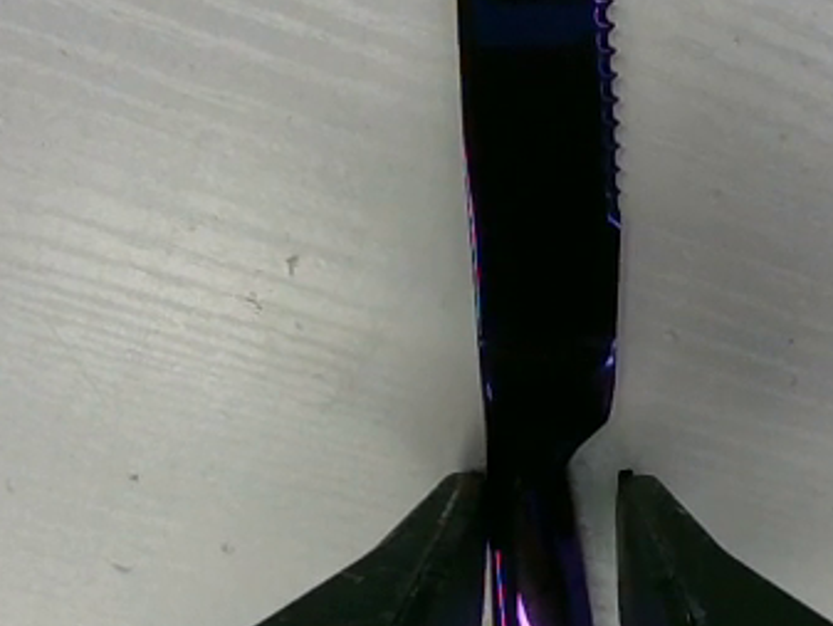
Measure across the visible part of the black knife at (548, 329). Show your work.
Physical span ≈ 1.9 cm
Edge pixels: (477, 333), (615, 326)
Span in pixels = √((615 - 477)² + (333 - 326)²) = 138 px
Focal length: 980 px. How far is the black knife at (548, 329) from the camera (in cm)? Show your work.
Distance from the camera = focal length · physical span / span in pixels = 980 · 1.9 / 138 = 13.5 cm
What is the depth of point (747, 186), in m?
0.131
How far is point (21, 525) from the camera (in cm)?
15.0
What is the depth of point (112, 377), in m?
0.140
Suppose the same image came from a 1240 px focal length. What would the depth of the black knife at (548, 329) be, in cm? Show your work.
Distance from the camera = focal length · physical span / span in pixels = 1240 · 1.9 / 138 = 17.1 cm
